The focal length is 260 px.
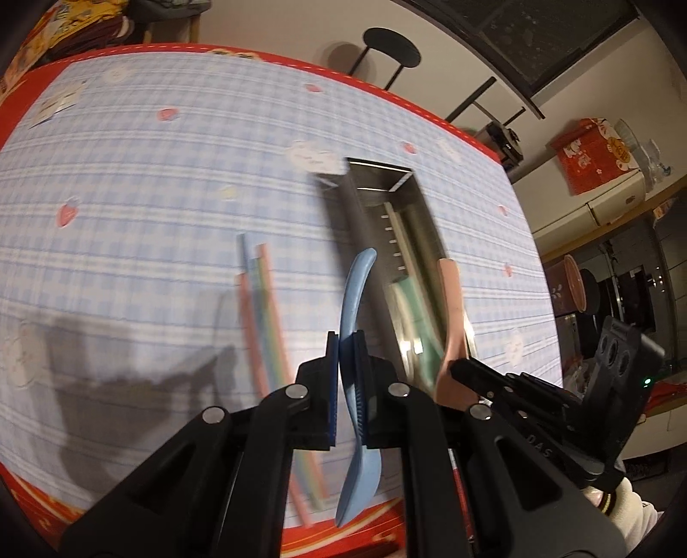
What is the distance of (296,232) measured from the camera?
24.3 cm

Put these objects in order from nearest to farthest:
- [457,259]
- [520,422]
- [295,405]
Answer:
[295,405], [520,422], [457,259]

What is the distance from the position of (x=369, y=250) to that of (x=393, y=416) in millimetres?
85

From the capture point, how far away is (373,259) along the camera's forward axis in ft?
0.444

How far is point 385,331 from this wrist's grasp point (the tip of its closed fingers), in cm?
11.1

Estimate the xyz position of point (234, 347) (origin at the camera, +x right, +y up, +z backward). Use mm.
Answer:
(-84, -55, -185)

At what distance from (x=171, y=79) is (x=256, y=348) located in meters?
0.374

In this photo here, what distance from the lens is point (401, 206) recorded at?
0.314 metres

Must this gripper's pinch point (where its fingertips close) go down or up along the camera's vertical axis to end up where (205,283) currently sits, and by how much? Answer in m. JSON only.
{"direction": "up", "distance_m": 0.029}

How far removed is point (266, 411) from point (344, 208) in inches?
9.30

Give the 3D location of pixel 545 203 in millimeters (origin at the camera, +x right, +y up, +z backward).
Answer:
(1399, 498, -1395)

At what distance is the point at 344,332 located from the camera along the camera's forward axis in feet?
0.393

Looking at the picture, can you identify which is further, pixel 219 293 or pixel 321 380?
pixel 219 293

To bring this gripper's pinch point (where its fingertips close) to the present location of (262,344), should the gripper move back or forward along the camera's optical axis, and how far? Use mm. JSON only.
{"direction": "forward", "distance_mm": 65}

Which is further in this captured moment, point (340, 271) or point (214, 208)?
point (340, 271)

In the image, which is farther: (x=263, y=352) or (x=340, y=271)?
(x=340, y=271)

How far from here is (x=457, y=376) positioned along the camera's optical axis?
0.576ft

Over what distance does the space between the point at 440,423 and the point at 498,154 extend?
1.428 m

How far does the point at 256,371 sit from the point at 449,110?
1594mm

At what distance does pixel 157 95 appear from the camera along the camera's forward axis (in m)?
0.214

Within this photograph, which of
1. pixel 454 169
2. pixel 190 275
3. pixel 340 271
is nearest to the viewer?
pixel 190 275

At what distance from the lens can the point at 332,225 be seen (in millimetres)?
266

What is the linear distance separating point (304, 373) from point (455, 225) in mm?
353

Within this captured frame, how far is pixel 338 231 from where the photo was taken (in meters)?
0.266

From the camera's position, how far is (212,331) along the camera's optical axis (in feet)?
0.595

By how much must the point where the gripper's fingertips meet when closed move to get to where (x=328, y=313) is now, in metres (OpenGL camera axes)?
(-0.013, 0.001, -0.100)

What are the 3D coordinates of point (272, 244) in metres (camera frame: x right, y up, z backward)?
(-0.064, 0.028, -0.228)
